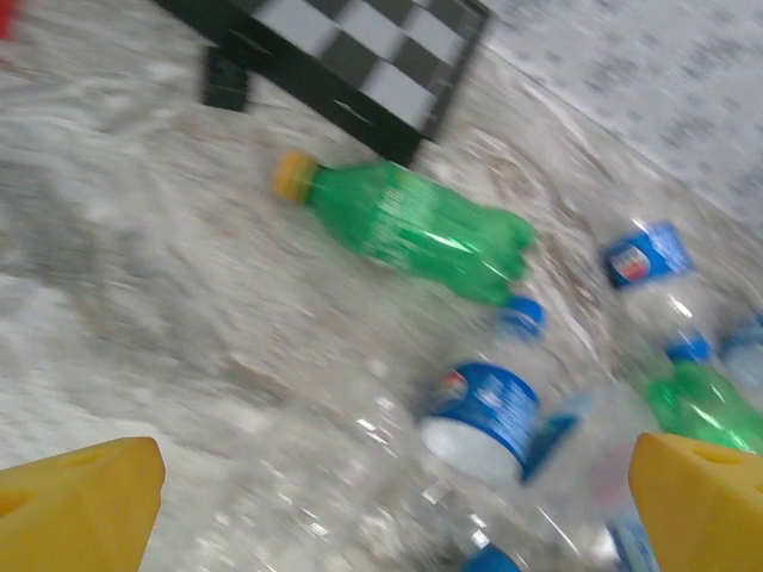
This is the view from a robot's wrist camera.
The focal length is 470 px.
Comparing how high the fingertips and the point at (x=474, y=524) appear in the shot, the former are higher.
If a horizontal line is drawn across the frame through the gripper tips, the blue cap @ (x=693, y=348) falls above it.
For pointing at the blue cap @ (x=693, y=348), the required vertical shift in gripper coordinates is down.
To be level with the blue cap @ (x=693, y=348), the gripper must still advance 0.25 metres.
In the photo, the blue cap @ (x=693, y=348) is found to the right of the gripper.
